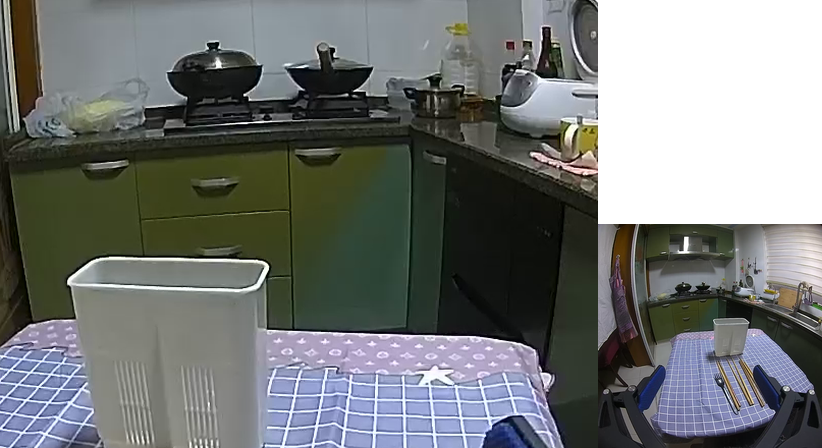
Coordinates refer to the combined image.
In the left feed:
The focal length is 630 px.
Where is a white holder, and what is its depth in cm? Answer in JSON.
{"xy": [173, 362], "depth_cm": 45.9}
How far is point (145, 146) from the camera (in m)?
1.894
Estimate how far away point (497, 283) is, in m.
1.390
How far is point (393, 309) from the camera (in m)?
2.109
